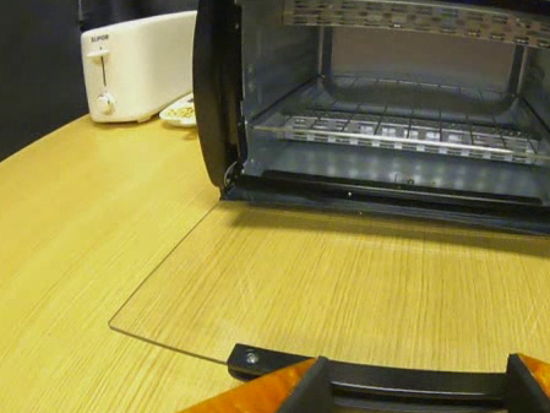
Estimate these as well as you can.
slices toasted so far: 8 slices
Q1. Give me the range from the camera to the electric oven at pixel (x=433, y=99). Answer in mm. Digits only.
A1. 378

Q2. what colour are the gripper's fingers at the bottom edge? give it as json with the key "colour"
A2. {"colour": "orange"}

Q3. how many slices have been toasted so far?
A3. 8 slices have been toasted so far.

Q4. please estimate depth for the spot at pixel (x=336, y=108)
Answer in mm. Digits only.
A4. 369

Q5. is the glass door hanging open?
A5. yes, the glass door is open.

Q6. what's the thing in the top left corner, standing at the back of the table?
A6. it's a white toaster.

